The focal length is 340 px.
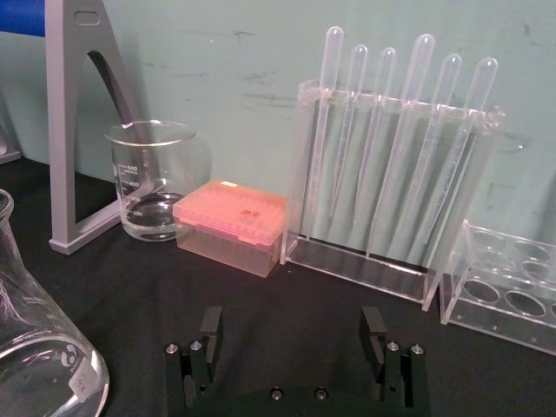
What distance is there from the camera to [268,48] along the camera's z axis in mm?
347

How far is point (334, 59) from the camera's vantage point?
318mm

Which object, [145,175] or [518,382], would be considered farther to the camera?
[145,175]

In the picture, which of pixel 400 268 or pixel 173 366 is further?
pixel 400 268

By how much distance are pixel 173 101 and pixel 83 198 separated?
185mm

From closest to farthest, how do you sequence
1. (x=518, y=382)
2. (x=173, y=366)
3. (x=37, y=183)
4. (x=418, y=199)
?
(x=173, y=366)
(x=518, y=382)
(x=418, y=199)
(x=37, y=183)

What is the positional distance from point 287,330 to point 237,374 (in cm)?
5.8

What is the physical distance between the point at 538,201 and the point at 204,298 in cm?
32.4

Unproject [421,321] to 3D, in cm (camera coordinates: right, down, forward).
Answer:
(13.4, 10.4, 31.2)

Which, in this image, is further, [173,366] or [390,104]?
[390,104]

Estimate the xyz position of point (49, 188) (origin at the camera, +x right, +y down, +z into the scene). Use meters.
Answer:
(-0.318, -0.028, 0.475)

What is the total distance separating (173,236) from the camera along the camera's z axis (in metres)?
0.392

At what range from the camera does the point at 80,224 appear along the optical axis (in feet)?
1.263

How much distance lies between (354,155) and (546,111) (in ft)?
0.542

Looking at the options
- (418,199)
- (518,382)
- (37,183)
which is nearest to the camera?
(518,382)

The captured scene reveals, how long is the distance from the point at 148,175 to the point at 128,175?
2.1 cm

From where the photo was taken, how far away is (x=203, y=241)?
36.4cm

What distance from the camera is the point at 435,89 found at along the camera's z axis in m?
0.297

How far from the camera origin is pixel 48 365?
20.7 centimetres

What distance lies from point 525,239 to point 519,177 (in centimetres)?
6.4

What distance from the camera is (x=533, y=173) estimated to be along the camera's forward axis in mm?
308

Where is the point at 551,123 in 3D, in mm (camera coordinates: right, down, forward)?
(233, -72, 287)

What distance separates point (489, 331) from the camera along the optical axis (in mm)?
302
